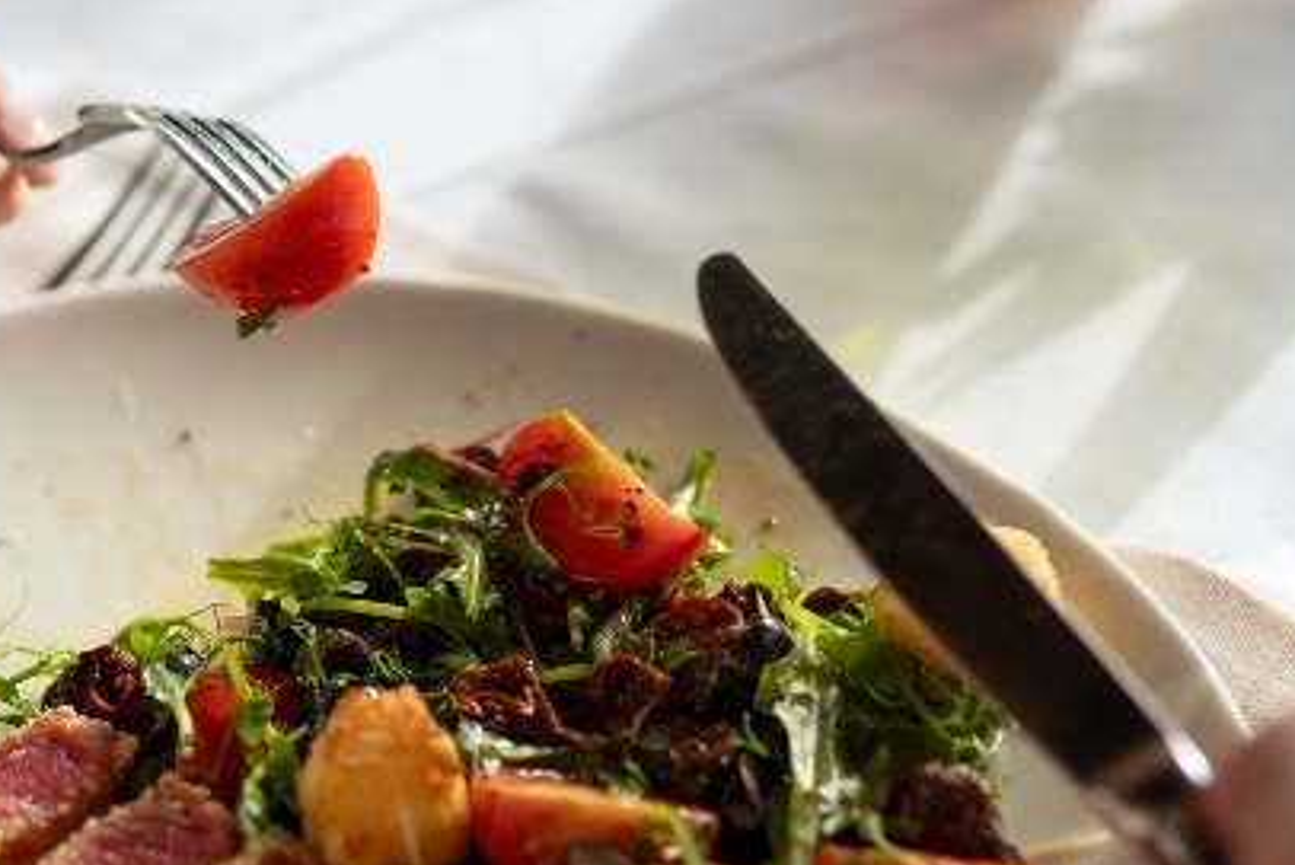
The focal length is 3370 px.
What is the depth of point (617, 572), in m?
0.579
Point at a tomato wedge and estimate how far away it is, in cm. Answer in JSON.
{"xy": [556, 825], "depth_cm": 53.1}
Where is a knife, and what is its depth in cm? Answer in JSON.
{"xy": [971, 585], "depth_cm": 52.6}
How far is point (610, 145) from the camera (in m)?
0.747
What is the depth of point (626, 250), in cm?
71.7
